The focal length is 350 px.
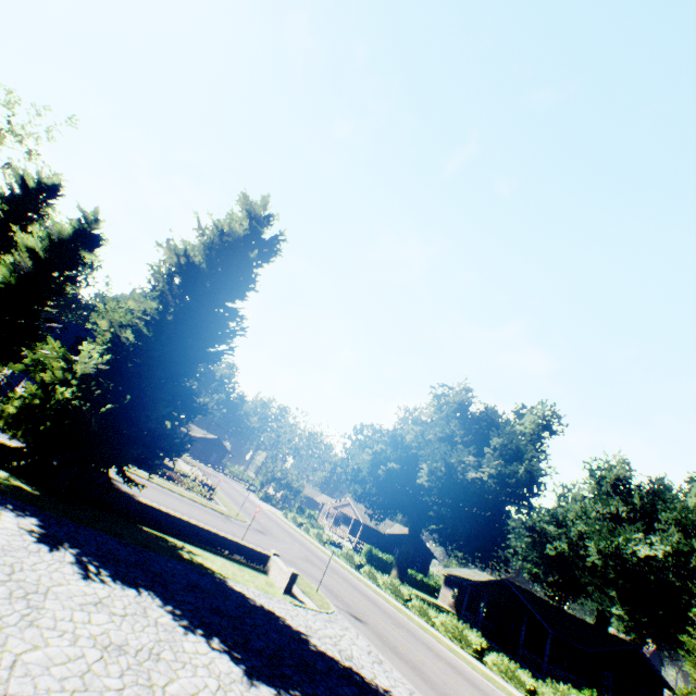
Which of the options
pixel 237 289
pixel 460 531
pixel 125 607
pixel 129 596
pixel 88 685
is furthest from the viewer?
pixel 460 531

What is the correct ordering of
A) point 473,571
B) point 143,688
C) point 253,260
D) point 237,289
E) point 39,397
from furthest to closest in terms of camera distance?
point 473,571 > point 237,289 > point 253,260 > point 39,397 > point 143,688

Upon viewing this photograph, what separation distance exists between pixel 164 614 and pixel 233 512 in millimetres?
23745

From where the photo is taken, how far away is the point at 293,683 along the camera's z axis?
8922 millimetres

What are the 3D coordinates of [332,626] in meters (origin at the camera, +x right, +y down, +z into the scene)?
(-0.66, 11.67, 14.55)

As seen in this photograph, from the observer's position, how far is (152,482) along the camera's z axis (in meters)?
26.0

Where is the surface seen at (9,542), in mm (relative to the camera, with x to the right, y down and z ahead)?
(-8381, 4802, 8609)

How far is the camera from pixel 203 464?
255 ft

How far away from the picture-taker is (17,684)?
5117 millimetres

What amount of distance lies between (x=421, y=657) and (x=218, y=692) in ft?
46.7

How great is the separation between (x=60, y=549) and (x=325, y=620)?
1075 cm

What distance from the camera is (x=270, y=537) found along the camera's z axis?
28.5m

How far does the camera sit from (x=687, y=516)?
133 feet

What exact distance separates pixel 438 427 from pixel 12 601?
36.2 metres

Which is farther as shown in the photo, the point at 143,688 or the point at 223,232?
the point at 223,232

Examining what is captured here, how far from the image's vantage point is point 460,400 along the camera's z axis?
38.6 meters

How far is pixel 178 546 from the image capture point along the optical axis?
1484 cm

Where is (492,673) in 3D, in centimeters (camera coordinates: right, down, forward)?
(868, 1961, 2095)

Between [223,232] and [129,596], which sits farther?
[223,232]

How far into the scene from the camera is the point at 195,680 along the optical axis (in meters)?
7.16

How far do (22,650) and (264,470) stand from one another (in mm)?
63219

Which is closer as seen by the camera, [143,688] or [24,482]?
[143,688]

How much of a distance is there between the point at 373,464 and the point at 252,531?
1565 cm
